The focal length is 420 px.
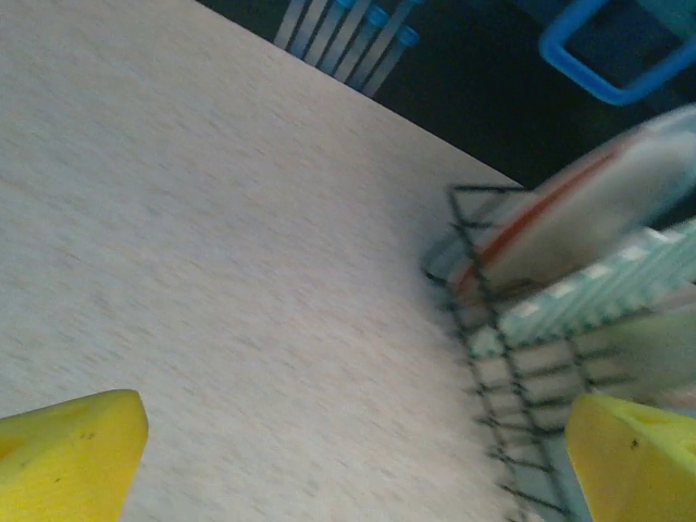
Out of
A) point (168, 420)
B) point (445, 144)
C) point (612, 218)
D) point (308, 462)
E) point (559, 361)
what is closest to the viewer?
point (168, 420)

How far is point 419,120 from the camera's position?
1.684ft

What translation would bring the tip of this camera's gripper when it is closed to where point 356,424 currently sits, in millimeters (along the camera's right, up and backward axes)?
(5, -94, -238)

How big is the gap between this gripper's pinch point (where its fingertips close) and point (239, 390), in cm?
22.9

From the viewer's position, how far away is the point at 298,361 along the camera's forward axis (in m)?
0.330

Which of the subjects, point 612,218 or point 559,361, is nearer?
point 612,218

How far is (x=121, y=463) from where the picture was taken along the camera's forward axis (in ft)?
0.281

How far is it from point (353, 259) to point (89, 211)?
0.214 meters

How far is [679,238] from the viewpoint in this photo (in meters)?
0.232

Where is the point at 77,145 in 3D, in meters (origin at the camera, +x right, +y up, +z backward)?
(-0.203, 0.087, -0.316)

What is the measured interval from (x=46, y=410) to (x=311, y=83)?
440 millimetres

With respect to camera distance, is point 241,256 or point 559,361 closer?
point 241,256

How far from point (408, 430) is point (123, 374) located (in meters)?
0.221

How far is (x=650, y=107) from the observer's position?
1.484ft

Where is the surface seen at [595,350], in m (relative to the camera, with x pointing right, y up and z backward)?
(0.257, -0.094, -0.435)

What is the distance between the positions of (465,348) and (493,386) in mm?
46

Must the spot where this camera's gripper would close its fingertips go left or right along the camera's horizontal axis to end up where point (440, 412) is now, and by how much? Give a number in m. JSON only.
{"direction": "right", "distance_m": 0.081}

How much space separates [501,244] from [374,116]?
0.780 feet

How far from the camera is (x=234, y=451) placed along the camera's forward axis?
0.283 meters

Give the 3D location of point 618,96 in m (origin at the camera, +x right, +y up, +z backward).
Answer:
(0.288, 0.175, -0.447)

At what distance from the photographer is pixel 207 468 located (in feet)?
0.893

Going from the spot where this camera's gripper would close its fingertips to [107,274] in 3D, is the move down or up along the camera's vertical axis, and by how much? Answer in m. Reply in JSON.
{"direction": "up", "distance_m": 0.024}

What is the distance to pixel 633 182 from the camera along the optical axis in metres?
0.300

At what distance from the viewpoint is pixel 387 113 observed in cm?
50.1

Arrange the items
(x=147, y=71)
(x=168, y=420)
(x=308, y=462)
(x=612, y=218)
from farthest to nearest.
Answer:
(x=147, y=71) > (x=612, y=218) > (x=308, y=462) > (x=168, y=420)

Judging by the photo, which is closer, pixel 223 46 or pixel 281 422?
pixel 281 422

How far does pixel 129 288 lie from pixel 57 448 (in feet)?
0.818
